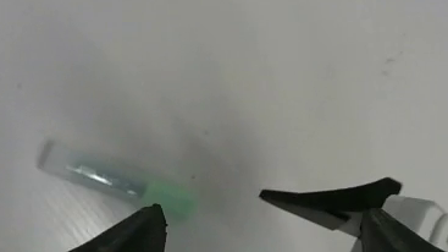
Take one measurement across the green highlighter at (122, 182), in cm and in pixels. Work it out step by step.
Physical span ≈ 12.1 cm
Edge pixels: (43, 149), (192, 211)
Span in pixels = √((192 − 43)² + (211 − 149)²) = 161 px
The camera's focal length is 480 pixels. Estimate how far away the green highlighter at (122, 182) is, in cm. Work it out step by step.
Depth = focal length × physical span / span in pixels = 480 × 12.1 / 161 = 36.1 cm
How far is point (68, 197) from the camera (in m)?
0.34
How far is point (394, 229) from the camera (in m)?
0.12
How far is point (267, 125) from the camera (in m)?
0.44
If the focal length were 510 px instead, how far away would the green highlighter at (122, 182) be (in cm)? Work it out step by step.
Depth = focal length × physical span / span in pixels = 510 × 12.1 / 161 = 38.3 cm
